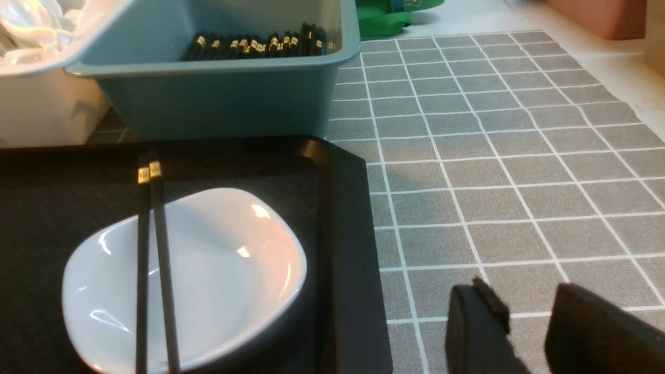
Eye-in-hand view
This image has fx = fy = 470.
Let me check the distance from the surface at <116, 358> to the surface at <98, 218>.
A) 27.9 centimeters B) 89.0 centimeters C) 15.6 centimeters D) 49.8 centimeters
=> C
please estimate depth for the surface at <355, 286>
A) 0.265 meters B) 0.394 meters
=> A
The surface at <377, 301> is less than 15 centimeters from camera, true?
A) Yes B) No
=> B
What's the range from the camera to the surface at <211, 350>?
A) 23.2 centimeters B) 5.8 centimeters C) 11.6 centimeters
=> A
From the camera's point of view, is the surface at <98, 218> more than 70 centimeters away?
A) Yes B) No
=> B
